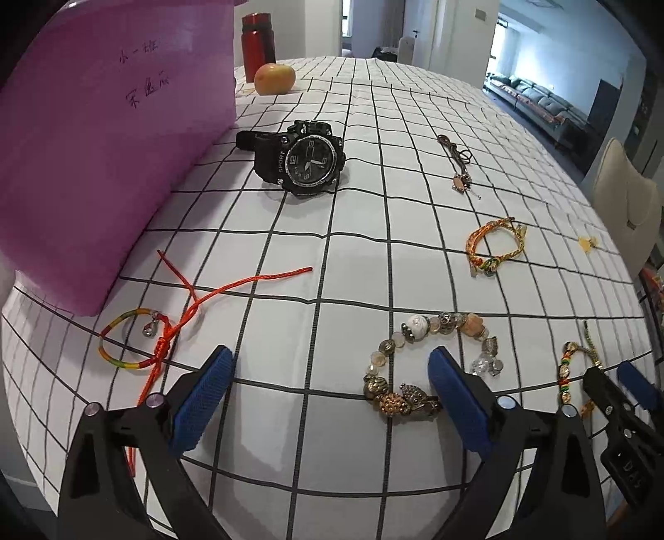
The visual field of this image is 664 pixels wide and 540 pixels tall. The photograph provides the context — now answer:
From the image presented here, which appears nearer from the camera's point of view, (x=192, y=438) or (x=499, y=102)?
(x=192, y=438)

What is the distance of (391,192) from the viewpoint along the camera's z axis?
0.613ft

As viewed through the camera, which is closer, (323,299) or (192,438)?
(192,438)

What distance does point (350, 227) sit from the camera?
163 millimetres

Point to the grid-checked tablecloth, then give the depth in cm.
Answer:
(353, 258), 14.9 cm

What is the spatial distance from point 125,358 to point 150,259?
7.3cm

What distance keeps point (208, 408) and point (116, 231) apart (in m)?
0.140

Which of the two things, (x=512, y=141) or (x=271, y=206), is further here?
(x=512, y=141)

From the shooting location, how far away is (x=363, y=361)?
11.5 centimetres

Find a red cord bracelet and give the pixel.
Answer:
(162, 345)

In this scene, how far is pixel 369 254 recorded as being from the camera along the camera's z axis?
0.151 meters

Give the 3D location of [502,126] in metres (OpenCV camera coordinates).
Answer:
(0.329, -0.291, 0.345)

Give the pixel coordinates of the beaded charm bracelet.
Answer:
(416, 327)

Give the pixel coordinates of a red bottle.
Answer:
(257, 45)

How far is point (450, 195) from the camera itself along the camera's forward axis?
0.626ft

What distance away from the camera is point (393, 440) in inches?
3.70

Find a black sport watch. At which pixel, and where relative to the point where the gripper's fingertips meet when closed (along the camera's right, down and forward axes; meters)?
[307, 160], offset (-0.017, -0.116, 0.031)

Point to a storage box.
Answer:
(103, 137)

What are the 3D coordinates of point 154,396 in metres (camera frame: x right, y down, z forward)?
(-0.059, 0.040, 0.063)

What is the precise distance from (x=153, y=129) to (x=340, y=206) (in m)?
0.159

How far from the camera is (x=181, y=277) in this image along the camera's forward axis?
13.8cm

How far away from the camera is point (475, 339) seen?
4.75 inches

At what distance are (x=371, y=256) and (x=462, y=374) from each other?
8.8cm
